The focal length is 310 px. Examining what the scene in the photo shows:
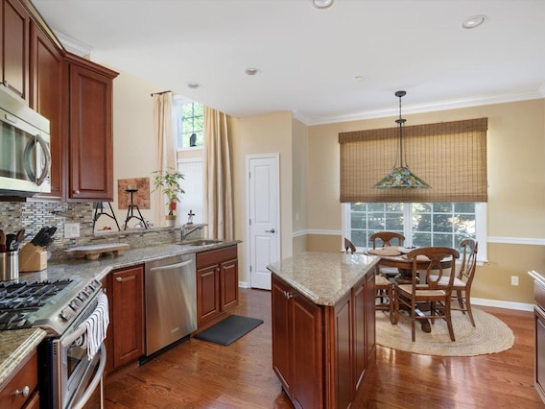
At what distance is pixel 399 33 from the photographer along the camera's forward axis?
8.73 ft

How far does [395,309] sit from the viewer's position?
362cm

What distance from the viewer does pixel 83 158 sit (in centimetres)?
261

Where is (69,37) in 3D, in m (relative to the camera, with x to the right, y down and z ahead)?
(-1.71, -1.40, 2.65)

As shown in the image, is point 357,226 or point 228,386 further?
point 357,226

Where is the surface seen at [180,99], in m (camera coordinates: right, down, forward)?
(-1.89, -2.17, 6.47)

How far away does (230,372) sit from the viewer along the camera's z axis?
2621 millimetres

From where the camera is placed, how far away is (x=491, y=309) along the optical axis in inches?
161

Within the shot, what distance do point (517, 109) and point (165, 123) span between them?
19.0 feet

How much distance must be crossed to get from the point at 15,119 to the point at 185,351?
237 centimetres

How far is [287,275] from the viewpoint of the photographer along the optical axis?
2076 millimetres

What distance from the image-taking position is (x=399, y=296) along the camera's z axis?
371 cm

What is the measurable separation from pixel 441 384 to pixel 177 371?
212cm

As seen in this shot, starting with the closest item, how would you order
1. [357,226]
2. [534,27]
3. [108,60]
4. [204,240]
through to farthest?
[534,27] → [108,60] → [204,240] → [357,226]

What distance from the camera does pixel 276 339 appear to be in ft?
7.55

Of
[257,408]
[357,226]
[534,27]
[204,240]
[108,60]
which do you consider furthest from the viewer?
[357,226]

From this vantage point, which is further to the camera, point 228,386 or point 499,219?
point 499,219

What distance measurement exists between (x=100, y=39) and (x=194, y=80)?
1.13m

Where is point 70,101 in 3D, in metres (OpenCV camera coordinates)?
(-1.62, -0.83, 2.52)

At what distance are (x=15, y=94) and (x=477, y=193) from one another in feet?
16.3

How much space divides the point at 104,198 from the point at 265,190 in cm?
270

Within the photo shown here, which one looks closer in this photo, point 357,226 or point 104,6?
point 104,6

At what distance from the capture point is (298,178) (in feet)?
16.8
